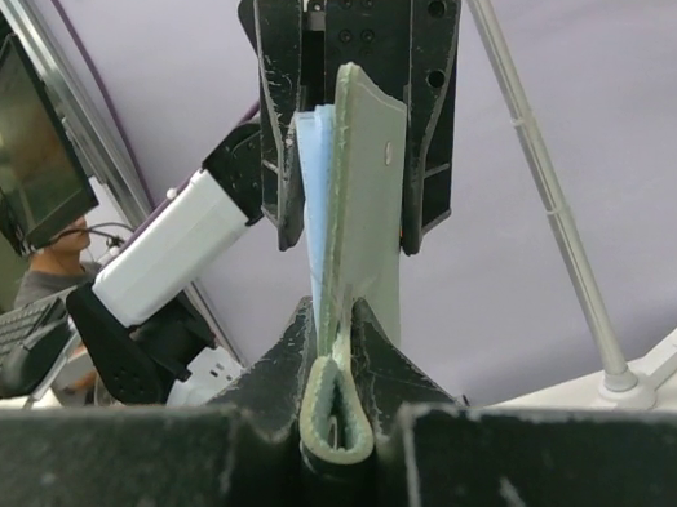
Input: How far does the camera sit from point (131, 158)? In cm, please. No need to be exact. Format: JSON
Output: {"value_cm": 78}
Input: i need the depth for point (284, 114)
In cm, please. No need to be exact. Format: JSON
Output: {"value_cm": 24}
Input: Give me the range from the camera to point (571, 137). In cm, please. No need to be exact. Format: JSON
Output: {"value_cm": 67}
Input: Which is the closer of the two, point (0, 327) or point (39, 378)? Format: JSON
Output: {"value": "point (39, 378)"}
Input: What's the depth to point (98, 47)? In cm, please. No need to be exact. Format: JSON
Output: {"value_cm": 74}
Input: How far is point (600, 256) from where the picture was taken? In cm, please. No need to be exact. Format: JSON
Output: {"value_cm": 71}
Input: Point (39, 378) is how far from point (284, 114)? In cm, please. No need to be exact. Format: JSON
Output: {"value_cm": 50}
